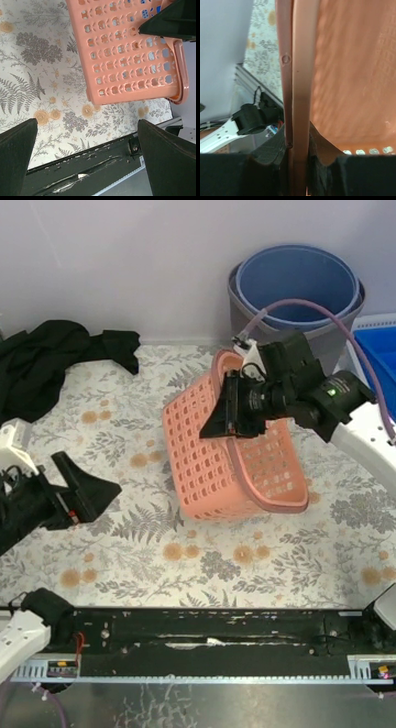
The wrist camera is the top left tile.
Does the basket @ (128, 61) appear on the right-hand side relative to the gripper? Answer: Yes.
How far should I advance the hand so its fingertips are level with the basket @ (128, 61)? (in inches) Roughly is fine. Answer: Around 6 inches forward.
